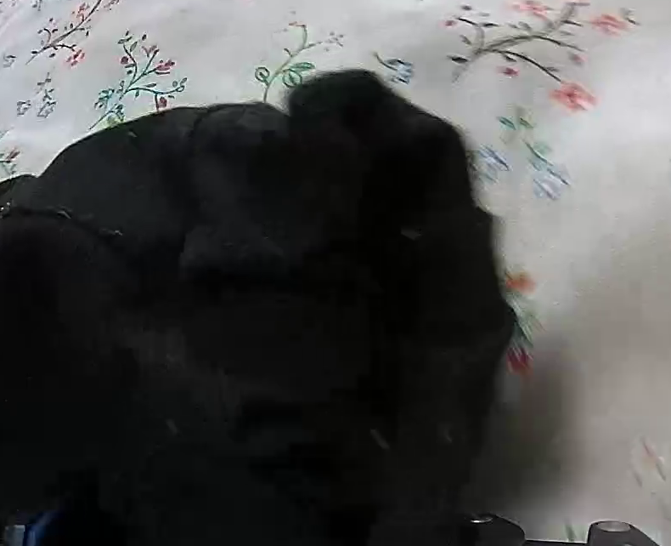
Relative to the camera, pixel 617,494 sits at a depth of 4.1 in.
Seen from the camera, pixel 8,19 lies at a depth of 11.1 in.
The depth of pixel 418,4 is 6.6 in.
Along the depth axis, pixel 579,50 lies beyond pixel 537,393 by 0.8 in.
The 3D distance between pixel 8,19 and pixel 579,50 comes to 11.2 in.
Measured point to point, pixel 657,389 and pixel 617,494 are 0.8 in apart.
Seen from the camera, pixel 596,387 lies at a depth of 4.4 in.
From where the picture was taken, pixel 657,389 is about 4.2 in away.
